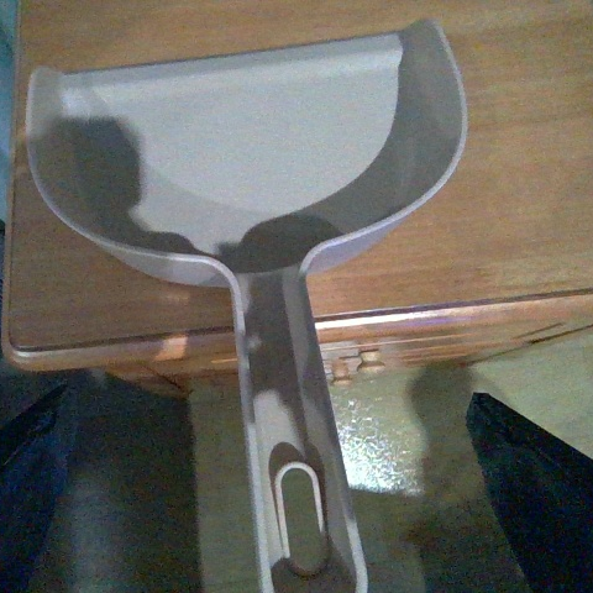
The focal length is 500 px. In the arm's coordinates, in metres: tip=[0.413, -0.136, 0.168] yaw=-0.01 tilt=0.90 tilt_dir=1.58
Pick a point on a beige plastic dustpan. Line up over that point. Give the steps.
Beige plastic dustpan: pixel (243, 173)
Going straight down, the gripper lands at: (254, 441)
Gap right in the image ≈ -0.003 m
Gap up in the image ≈ 0.161 m
Image right, in the arm's axes = (cos(yaw), sin(yaw)) = (cos(-0.01), sin(-0.01)) = (1.000, -0.010)
Image up, in the arm's axes = (-sin(yaw), cos(yaw)) = (0.010, 1.000)
Move = gap right · image right + gap up · image up = -0.003 · (1.000, -0.010) + 0.161 · (0.010, 1.000) = (-0.001, 0.161) m
Target = tip + move = (0.413, -0.136) + (-0.001, 0.161) = (0.412, 0.025) m
Length of the move = √((-0.001)² + 0.161²) = 0.161 m
Lined up to begin with (within 0.02 m)? 0.161 ≥ 0.02, so no
